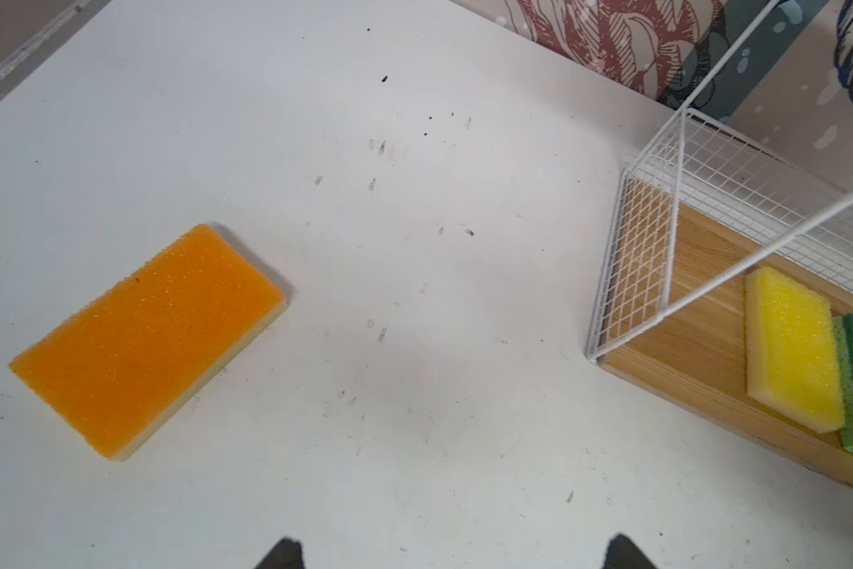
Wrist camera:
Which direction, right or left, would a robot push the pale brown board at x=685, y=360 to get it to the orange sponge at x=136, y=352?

left

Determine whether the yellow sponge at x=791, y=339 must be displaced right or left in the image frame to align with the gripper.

left

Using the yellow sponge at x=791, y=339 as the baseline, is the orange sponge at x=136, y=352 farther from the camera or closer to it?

closer

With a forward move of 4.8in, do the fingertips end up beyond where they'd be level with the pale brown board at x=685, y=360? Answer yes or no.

no

